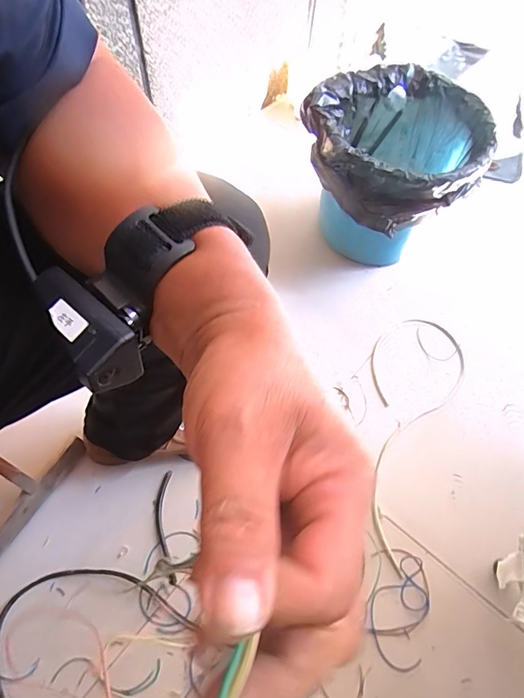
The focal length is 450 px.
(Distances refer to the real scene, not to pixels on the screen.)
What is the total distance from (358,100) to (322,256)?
0.946ft

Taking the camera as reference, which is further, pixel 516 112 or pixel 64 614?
pixel 516 112

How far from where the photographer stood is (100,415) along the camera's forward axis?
570mm

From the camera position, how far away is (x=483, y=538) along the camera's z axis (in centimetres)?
63.9

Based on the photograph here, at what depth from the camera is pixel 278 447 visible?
0.152 meters

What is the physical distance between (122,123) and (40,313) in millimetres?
192

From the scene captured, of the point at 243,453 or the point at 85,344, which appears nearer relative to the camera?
the point at 243,453

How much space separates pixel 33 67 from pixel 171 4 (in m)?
0.707

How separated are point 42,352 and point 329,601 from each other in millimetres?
325

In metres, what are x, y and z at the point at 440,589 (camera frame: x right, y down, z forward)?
(0.241, 0.327, 0.605)

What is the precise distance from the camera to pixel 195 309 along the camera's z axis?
0.681ft

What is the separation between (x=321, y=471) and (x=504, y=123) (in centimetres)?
114.0

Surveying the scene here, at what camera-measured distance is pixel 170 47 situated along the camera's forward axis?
0.802 metres

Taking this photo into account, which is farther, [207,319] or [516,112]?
[516,112]

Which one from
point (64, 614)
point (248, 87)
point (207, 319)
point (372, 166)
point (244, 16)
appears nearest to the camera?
point (207, 319)

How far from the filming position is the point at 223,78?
97.9cm

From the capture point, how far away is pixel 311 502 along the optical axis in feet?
0.505

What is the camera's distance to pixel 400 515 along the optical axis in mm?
670

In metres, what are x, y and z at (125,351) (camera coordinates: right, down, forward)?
(-0.066, 0.001, 0.217)

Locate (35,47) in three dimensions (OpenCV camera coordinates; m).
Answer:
(-0.109, -0.146, 0.216)

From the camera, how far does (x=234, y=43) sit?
35.88 inches

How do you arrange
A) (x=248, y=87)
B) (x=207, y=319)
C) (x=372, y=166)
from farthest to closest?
(x=248, y=87) > (x=372, y=166) > (x=207, y=319)

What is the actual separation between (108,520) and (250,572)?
1.942 feet
